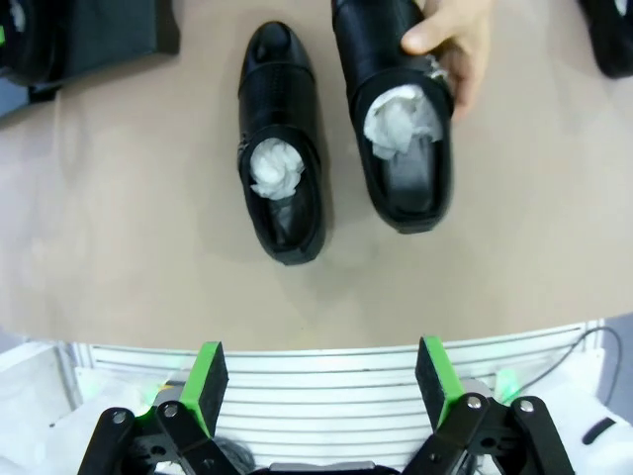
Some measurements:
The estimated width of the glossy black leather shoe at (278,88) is 7 centimetres.
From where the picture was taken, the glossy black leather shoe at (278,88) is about 34 centimetres away.
